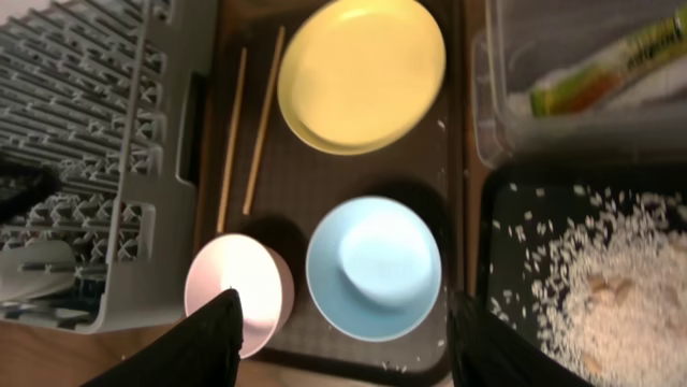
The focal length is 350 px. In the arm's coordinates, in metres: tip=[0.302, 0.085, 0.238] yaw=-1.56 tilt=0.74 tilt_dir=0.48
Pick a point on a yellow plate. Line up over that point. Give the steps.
Yellow plate: at (361, 71)
Going straight down, the gripper lands at: (440, 285)
Offset right in the image ≈ -0.076 m
Offset up in the image ≈ 0.225 m
Image right, in the arm's axes = (cos(yaw), sin(yaw)) = (cos(-1.56), sin(-1.56)) = (0.011, -1.000)
Image up, in the arm's axes = (-sin(yaw), cos(yaw)) = (1.000, 0.011)
Move = offset right * image right + offset up * image up = -0.076 * (0.011, -1.000) + 0.225 * (1.000, 0.011) = (0.224, 0.078) m
Target = tip + move = (0.302, 0.085) + (0.224, 0.078) = (0.526, 0.163) m
Length of the move = sqrt(0.224^2 + 0.078^2) = 0.237 m
Already lined up (within 0.02 m)? 0.237 >= 0.02, so no
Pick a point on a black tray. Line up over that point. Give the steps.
Black tray: at (411, 172)
Going straight down, the gripper lands at: (440, 285)
Offset right in the image ≈ -0.026 m
Offset up in the image ≈ 0.106 m
Image right, in the arm's axes = (cos(yaw), sin(yaw)) = (cos(-1.56), sin(-1.56)) = (0.011, -1.000)
Image up, in the arm's axes = (-sin(yaw), cos(yaw)) = (1.000, 0.011)
Move = offset right * image right + offset up * image up = -0.026 * (0.011, -1.000) + 0.106 * (1.000, 0.011) = (0.106, 0.027) m
Target = tip + move = (0.302, 0.085) + (0.106, 0.027) = (0.408, 0.112) m
Length of the move = sqrt(0.106^2 + 0.027^2) = 0.109 m
Already lined up (within 0.02 m)? 0.109 >= 0.02, so no
